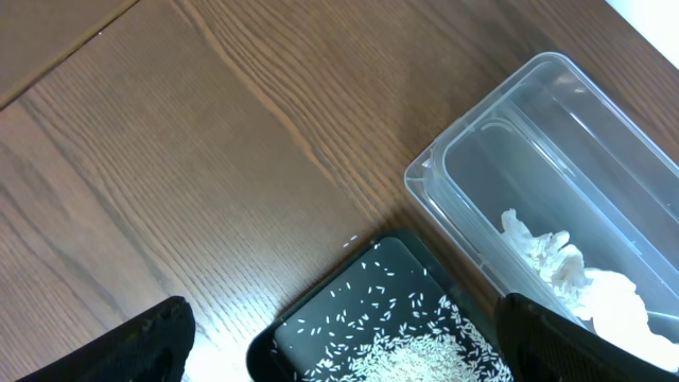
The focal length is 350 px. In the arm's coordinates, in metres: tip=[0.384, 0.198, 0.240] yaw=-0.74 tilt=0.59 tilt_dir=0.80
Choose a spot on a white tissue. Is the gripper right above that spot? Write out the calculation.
White tissue: at (595, 291)
Spot straight below the gripper: (335, 258)
Offset right in the image ≈ 0.227 m
Offset up in the image ≈ -0.025 m
Image right, in the arm's axes = (cos(yaw), sin(yaw)) = (cos(-0.74), sin(-0.74)) = (0.738, -0.674)
Image up, in the arm's axes = (-sin(yaw), cos(yaw)) = (0.674, 0.738)
Move = offset right · image right + offset up · image up = 0.227 · (0.738, -0.674) + (-0.025) · (0.674, 0.738) = (0.151, -0.171) m
Goal = tip + move = (0.384, 0.198) + (0.151, -0.171) = (0.535, 0.027) m
Length of the move = √(0.151² + (-0.171)²) = 0.228 m
Lined up (within 0.02 m)? 0.228 ≥ 0.02, so no
